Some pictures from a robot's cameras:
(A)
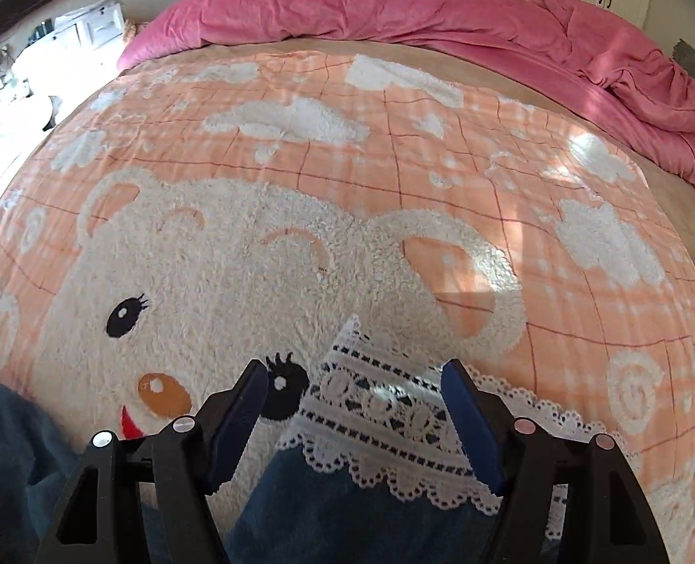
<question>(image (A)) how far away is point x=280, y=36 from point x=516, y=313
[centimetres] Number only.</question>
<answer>68.0</answer>
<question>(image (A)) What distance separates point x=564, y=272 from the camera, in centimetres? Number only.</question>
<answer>17.5</answer>
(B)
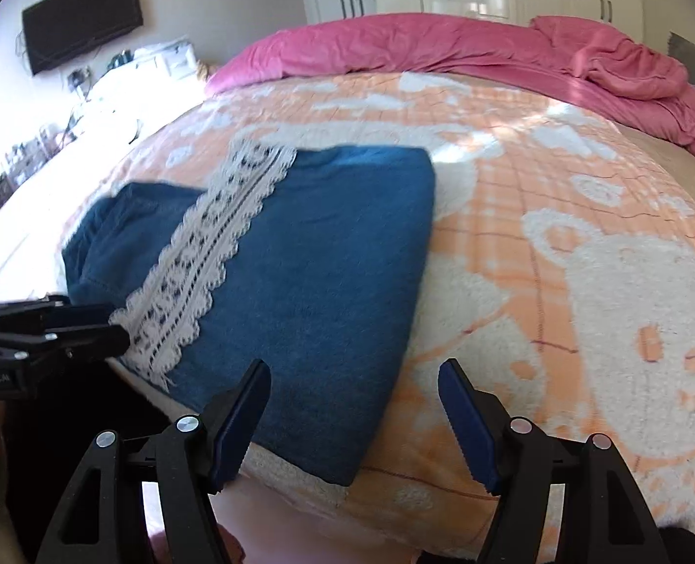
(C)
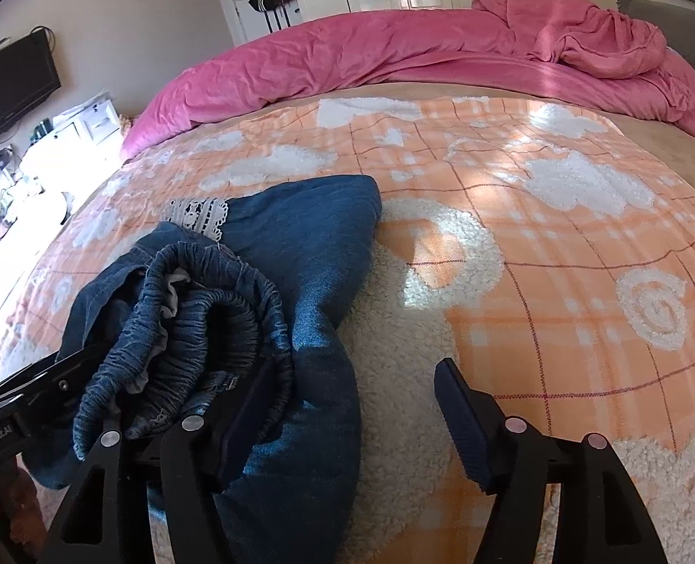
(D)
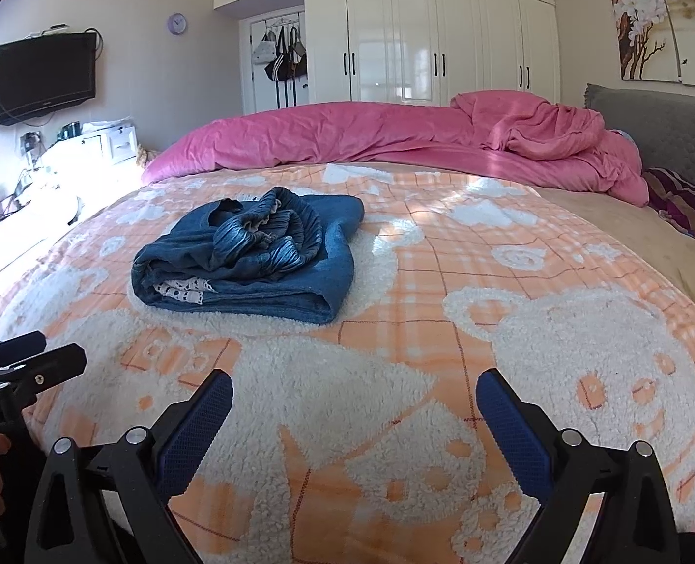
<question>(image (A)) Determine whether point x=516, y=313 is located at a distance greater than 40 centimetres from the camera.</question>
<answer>No</answer>
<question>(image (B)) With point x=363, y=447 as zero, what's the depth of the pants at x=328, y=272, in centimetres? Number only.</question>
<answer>5.8</answer>
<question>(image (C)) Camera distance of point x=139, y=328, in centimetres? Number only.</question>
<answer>9.9</answer>
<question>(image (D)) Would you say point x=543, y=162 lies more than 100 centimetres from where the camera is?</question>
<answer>No</answer>
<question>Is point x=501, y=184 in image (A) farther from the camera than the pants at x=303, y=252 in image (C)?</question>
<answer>Yes</answer>
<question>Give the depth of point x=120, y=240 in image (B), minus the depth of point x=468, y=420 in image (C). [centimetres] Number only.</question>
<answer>14.1</answer>
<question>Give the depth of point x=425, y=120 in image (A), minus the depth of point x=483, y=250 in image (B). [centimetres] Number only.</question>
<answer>7.6</answer>
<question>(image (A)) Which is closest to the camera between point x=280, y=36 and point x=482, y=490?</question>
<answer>point x=482, y=490</answer>
